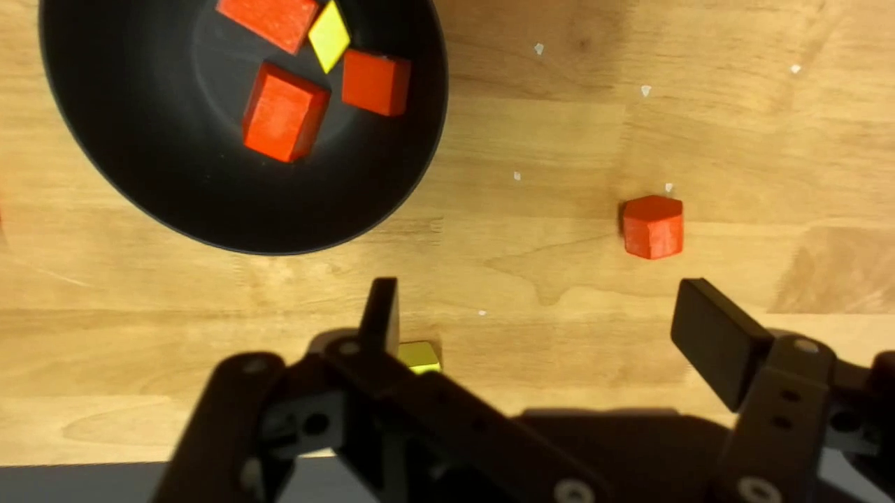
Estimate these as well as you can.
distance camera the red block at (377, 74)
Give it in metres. 0.264 metres.
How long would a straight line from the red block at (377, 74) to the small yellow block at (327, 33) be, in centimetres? 3.0 centimetres.
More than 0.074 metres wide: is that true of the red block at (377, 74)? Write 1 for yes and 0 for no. 0
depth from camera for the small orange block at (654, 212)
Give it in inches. 12.9 inches.
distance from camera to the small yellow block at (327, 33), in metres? 0.251 metres.
